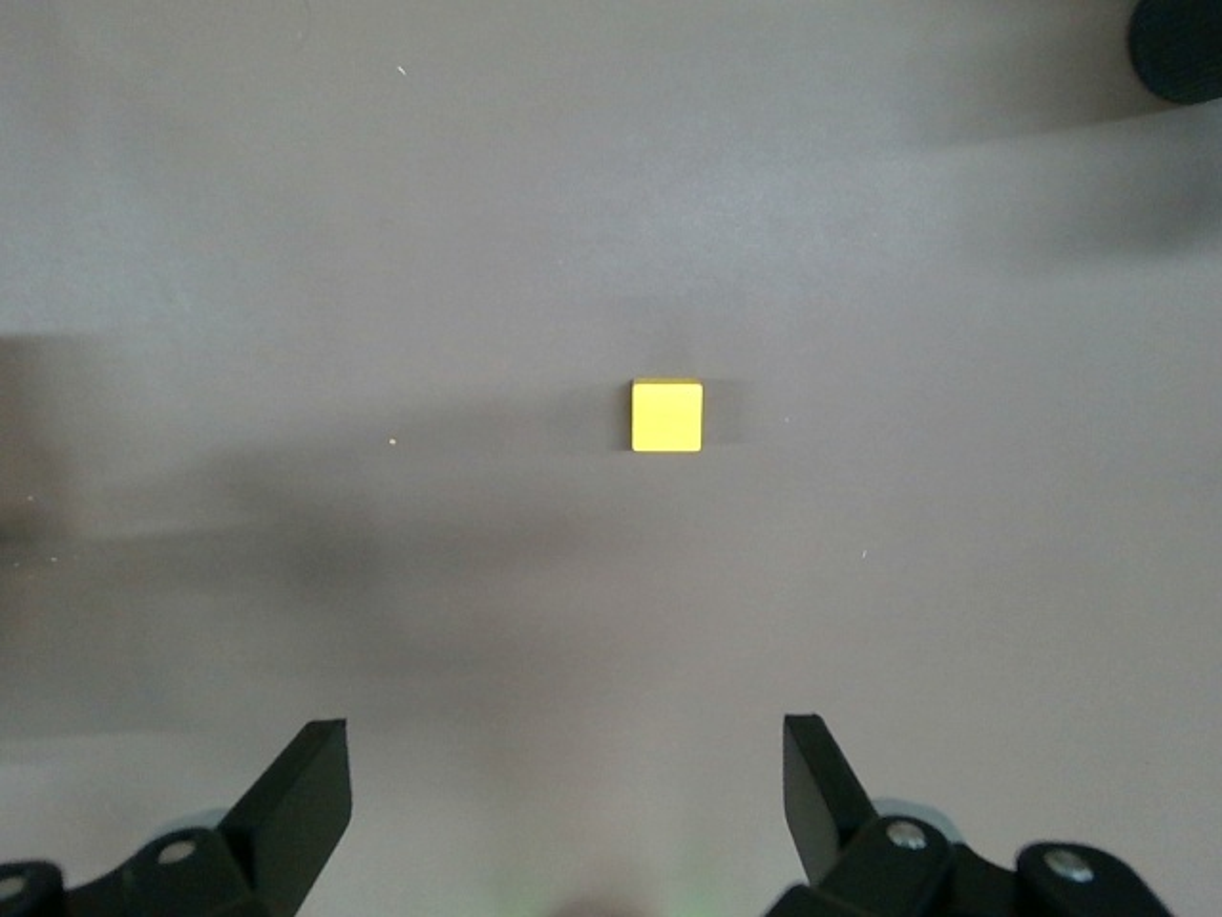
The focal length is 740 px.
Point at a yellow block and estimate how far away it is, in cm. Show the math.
Pixel: (669, 405)
Edges: (667, 379), (667, 451)
Size in pixels = 451 - 379 = 72 px
Physical size ≈ 5.2 cm
Distance = focal length × physical size / size in pixels = 740 × 5.2 / 72 = 53.4 cm
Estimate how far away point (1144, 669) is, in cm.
61.4
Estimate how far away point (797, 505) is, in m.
0.593
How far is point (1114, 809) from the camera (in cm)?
64.4
